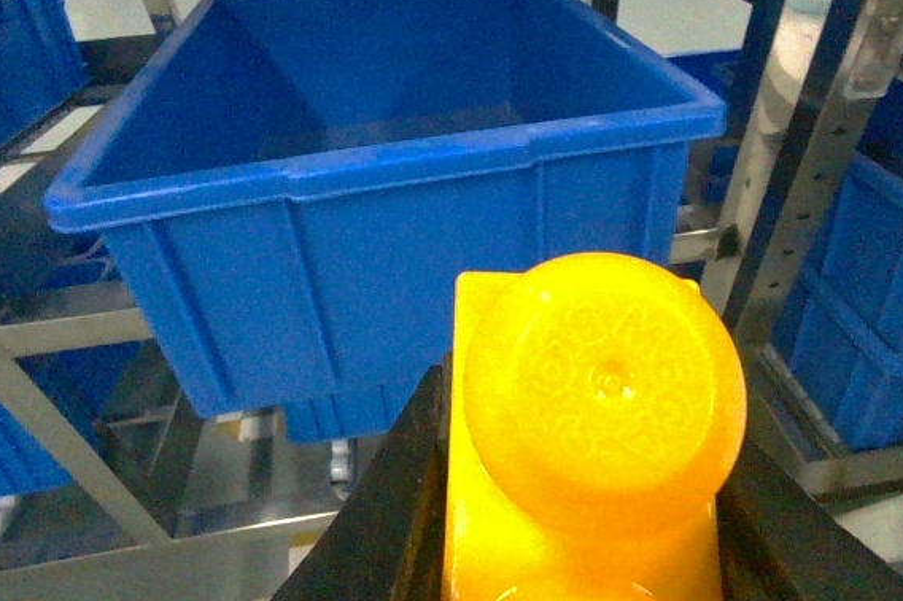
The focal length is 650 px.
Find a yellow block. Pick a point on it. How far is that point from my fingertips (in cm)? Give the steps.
Where the fingertips would meet: pixel (547, 392), depth: about 10.0 cm
Yellow block: pixel (593, 439), depth: about 6.2 cm
Ahead = object depth - fingertip depth = 6.2 - 10.0 = -3.8 cm
Right of the fingertips: about 0.1 cm
Down from the fingertips: about -0.4 cm
Distance = sqrt(ahead^2 + right^2 + down^2) = sqrt((-3.8)^2 + 0.1^2 + (-0.4)^2) = 3.8 cm
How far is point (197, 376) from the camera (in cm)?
39.0
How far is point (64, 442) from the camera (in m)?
0.637
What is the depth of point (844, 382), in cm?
75.2
